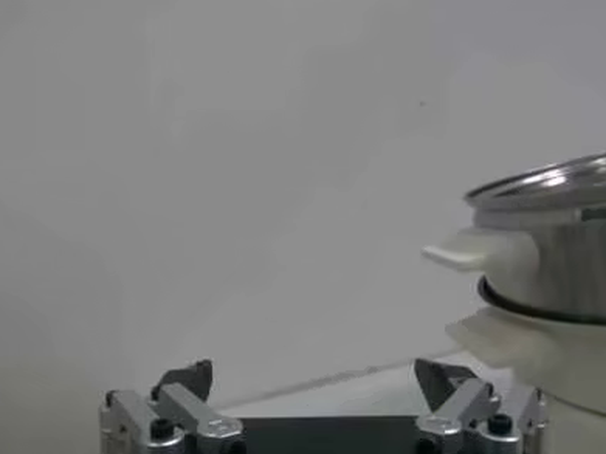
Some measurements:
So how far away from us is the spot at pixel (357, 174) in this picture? Around 65.0 cm.
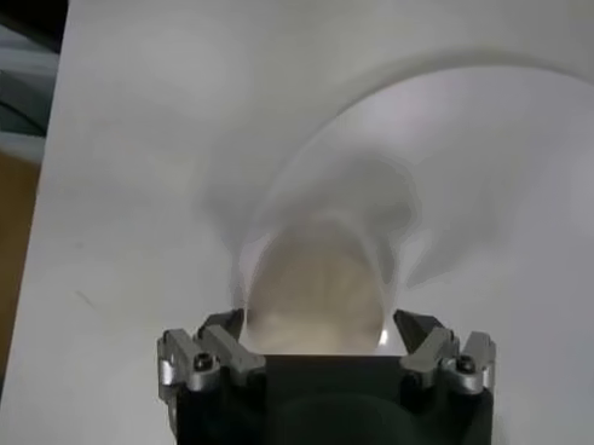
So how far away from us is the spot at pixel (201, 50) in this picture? Around 26.6 cm.
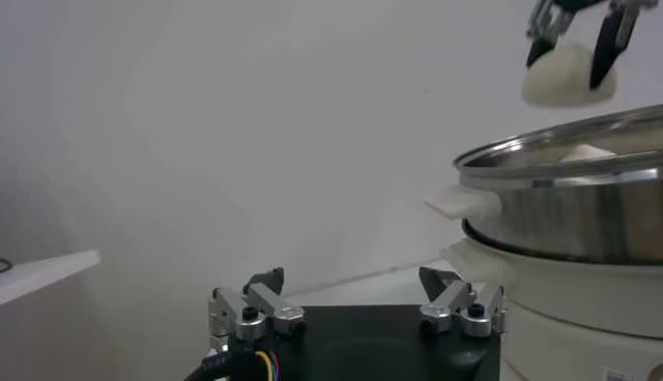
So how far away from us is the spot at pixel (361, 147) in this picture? Around 63.8 cm.
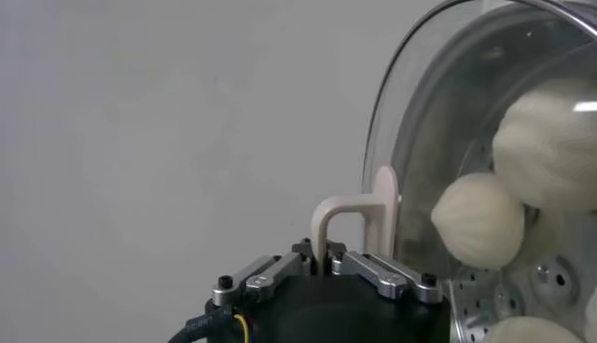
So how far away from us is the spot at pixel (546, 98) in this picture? Around 16.7 cm.
